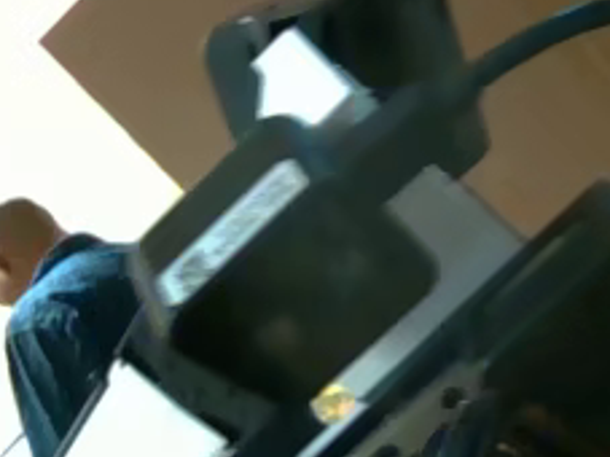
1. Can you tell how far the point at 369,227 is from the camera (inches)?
It's about 6.6 in away.
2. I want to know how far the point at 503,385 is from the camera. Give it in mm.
Roughly 180 mm.
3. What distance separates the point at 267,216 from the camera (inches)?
About 6.0 in.
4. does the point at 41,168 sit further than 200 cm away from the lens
Yes.
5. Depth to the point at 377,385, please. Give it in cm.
Roughly 20.0 cm from the viewpoint.
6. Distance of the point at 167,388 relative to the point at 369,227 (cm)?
Close to 17.9 cm.
